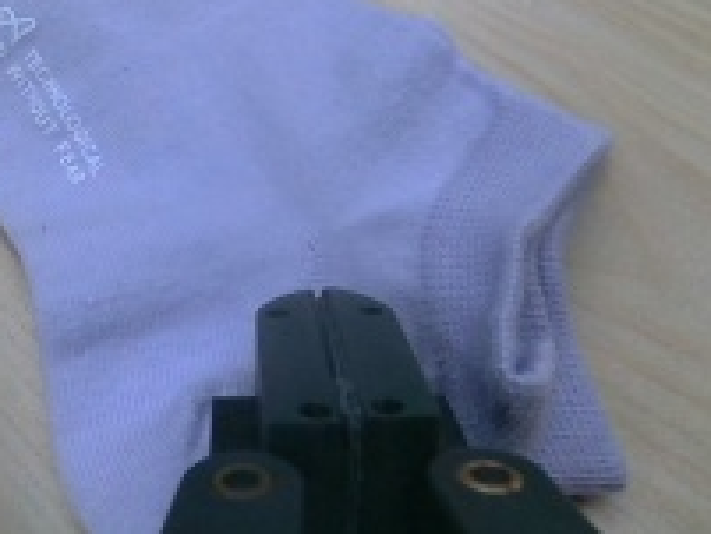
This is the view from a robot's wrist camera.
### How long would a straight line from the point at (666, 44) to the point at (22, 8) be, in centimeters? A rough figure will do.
Approximately 13 centimeters

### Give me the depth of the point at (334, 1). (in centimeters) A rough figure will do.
Approximately 15 centimeters

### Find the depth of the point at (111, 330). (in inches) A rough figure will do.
Approximately 4 inches

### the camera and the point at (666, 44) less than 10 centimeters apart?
No

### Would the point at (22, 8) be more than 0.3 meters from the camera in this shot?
No

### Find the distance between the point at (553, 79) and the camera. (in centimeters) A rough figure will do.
Approximately 15 centimeters

